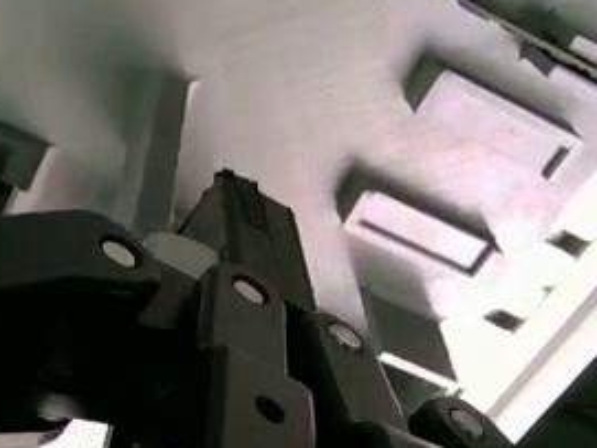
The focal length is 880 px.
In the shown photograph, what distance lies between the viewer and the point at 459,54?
30.2cm

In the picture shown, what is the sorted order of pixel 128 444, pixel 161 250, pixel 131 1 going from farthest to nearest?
pixel 131 1, pixel 161 250, pixel 128 444

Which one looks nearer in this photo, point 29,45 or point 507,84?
point 29,45

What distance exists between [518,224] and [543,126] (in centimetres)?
4.4

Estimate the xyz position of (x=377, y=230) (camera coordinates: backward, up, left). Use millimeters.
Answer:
(-317, -3, -27)

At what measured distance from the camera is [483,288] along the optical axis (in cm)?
34.6

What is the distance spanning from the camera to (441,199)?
0.326 meters

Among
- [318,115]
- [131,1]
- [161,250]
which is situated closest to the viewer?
[161,250]

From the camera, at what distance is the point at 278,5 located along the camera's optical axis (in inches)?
11.36

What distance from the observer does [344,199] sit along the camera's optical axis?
0.322 m

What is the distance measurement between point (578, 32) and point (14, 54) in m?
0.185

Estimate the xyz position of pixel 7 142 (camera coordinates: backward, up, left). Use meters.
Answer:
(-0.293, 0.028, 0.100)

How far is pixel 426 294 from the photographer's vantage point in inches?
13.60

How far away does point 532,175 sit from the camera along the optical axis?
0.325 m

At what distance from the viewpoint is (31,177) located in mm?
279

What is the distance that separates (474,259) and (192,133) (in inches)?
4.41

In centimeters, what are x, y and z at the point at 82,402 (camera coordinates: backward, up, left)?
(-11.1, -2.3, 2.8)

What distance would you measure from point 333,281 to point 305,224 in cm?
2.8

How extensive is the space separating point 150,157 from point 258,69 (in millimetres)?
74

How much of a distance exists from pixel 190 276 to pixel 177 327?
0.015m

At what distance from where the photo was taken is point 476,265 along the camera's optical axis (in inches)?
12.94

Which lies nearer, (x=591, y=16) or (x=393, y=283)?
(x=591, y=16)
